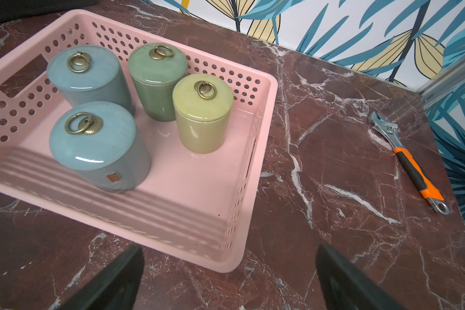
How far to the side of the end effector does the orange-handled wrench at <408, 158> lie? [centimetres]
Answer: 33.7 to the right
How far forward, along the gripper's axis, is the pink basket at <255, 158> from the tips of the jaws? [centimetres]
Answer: 12.7
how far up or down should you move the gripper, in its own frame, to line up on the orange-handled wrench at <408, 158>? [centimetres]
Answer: 8.1 down
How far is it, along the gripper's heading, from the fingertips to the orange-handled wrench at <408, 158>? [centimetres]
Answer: 24.4
